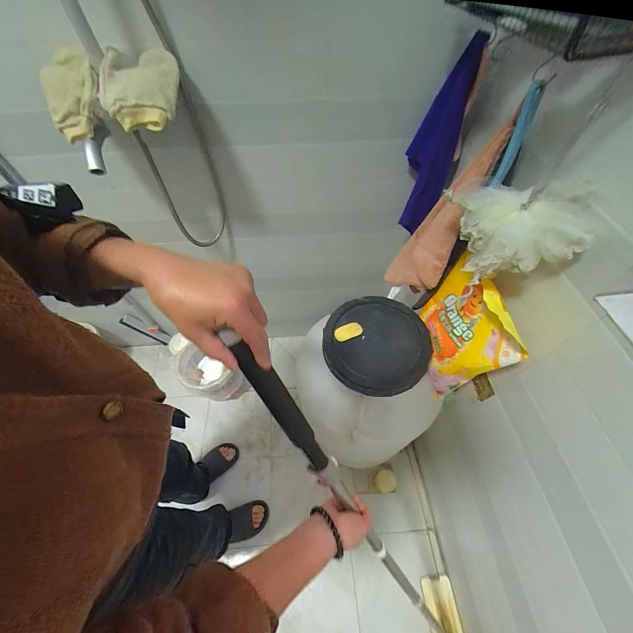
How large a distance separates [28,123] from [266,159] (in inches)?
20.59

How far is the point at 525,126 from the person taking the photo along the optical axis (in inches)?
17.54

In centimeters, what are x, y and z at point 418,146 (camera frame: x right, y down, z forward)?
(26.6, -44.5, 72.3)

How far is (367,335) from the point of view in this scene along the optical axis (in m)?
0.720

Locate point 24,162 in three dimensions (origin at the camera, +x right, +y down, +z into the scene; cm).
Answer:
(-72.1, -38.1, 68.3)

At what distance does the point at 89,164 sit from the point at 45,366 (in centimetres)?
55.9

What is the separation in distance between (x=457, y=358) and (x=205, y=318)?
568 mm

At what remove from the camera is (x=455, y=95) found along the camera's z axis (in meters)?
0.611

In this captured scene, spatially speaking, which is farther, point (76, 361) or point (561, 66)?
point (561, 66)

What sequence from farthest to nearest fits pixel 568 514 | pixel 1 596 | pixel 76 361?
pixel 568 514 > pixel 76 361 > pixel 1 596

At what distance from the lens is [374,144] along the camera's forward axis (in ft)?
2.420

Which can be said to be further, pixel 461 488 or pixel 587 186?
pixel 461 488

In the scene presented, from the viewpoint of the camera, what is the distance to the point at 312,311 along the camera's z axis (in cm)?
125.8

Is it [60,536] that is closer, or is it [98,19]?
[60,536]

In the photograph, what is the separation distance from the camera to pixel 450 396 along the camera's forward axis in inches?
32.54

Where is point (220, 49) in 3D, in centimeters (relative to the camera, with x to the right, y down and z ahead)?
(-16.9, -47.3, 49.0)

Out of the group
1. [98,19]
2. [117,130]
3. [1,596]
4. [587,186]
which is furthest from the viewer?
[117,130]

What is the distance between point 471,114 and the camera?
0.624 metres

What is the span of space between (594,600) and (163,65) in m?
1.668

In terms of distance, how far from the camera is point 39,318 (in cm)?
20.0

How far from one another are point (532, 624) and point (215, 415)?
129.1cm

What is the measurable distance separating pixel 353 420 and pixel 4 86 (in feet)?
3.484

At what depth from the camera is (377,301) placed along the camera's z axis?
76.5 cm
